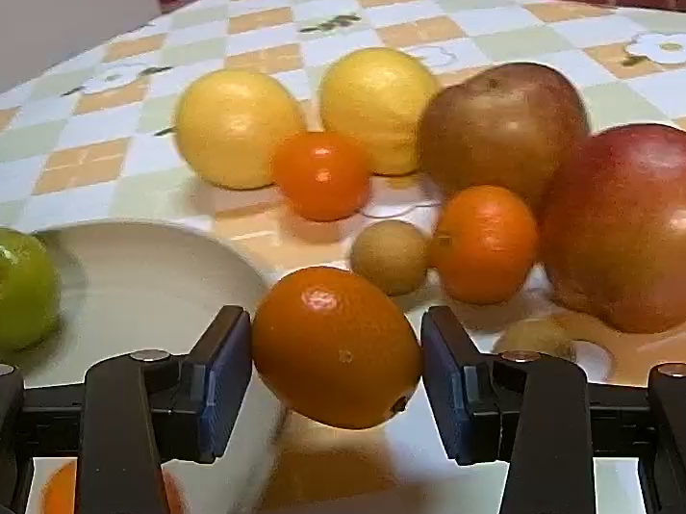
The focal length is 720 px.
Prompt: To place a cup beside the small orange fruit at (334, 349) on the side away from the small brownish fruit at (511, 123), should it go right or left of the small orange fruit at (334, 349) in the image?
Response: left

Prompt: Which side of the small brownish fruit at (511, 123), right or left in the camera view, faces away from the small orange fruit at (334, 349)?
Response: right

